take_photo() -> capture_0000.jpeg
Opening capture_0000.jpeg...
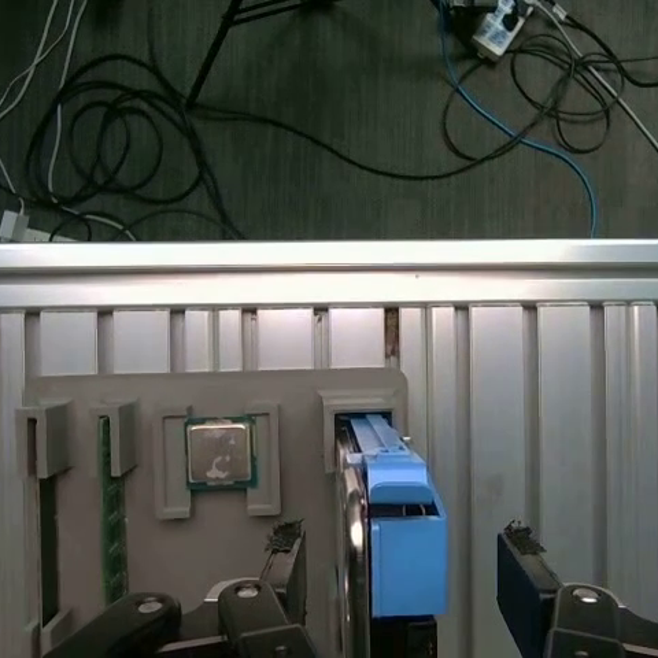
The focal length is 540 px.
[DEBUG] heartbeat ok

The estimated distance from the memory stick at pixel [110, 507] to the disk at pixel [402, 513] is 186 millimetres.
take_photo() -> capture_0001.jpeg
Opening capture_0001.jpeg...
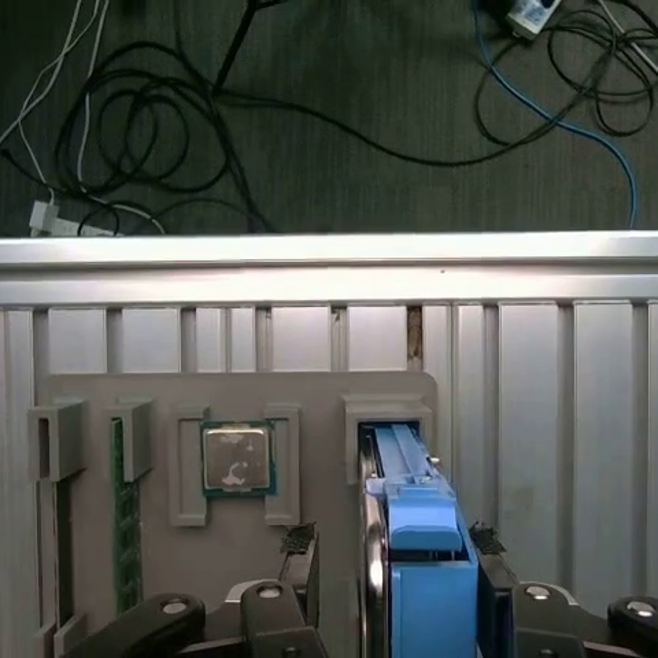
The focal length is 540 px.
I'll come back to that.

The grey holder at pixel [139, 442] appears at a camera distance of 263 millimetres.
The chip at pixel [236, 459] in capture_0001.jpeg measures 35 millimetres across.
